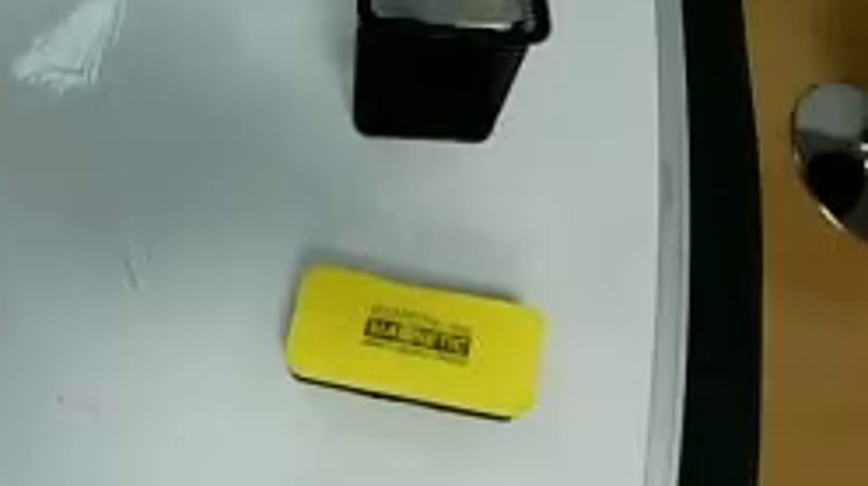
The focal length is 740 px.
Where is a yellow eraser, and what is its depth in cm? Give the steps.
Location: (379, 337)
Edges: (291, 318), (538, 367)
Span in the image = √((538 − 291)² + (367 − 318)²) = 252 px
Real span ≈ 10.9 cm
Depth = focal length × real span ÷ span in the image = 740 × 10.9 ÷ 252 = 32.0 cm
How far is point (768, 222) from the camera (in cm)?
129.8
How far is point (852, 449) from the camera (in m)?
1.154
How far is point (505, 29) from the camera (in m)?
0.292
